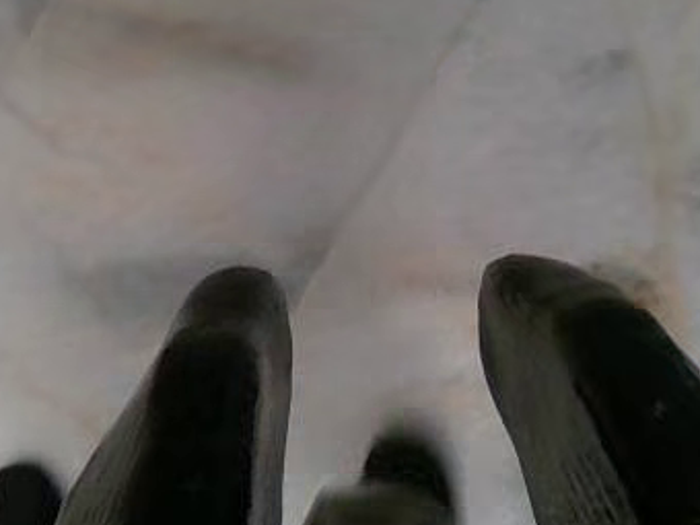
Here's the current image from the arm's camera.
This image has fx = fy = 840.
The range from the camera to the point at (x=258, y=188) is 26.0 inches.
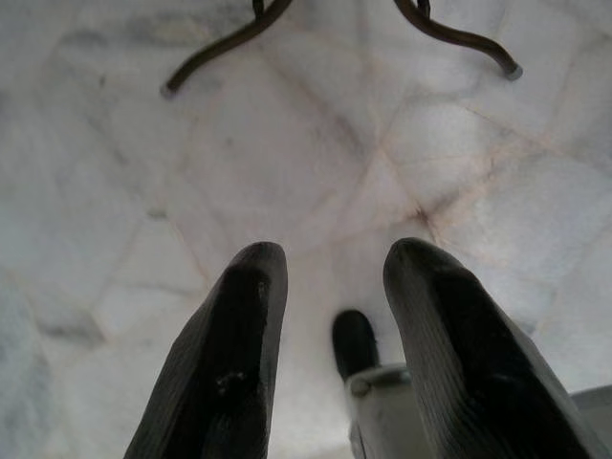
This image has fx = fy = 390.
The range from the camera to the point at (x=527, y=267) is 25.8 inches.
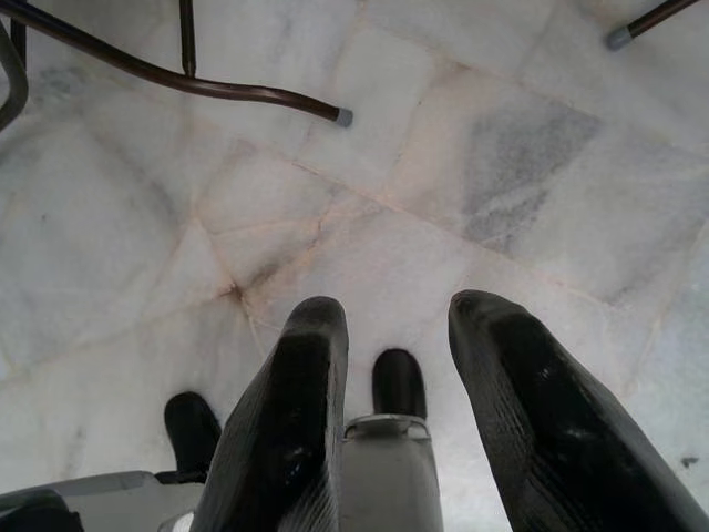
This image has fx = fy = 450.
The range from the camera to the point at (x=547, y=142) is 25.7 inches.
